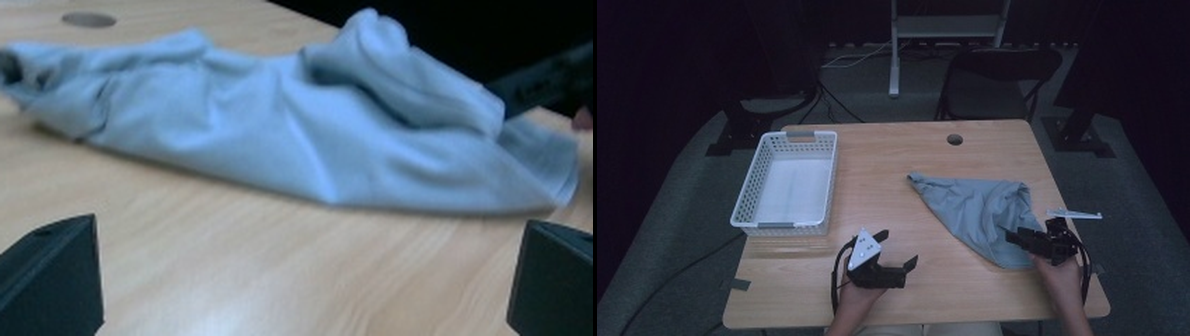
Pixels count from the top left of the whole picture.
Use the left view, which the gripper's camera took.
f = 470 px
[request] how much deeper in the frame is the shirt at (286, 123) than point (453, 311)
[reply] 5.9cm behind.
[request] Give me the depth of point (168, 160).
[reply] It's roughly 24.5cm from the lens.
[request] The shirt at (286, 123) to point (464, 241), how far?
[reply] Somewhere around 11.2cm.
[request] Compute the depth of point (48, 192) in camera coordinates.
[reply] Looks like 21.3cm.
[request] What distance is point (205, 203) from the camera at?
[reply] Somewhere near 23.0cm.
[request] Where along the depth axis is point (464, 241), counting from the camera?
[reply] Its depth is about 24.5cm.
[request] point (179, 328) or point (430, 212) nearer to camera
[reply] Point (179, 328), by the look of it.
